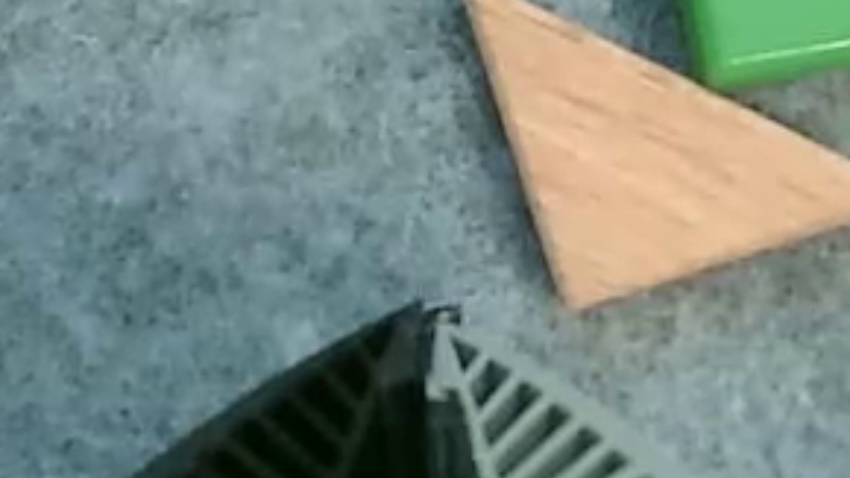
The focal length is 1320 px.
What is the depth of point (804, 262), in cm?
13.3
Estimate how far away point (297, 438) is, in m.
0.11
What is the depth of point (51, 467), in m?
0.14
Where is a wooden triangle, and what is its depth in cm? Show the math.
Pixel: (658, 180)
Edges: (581, 307), (691, 80)
Apparent span = √((691 - 581)² + (307 - 80)²) = 252 px
Real span ≈ 2.4 cm
Depth = focal length · real span / apparent span = 1320 · 2.4 / 252 = 12.6 cm
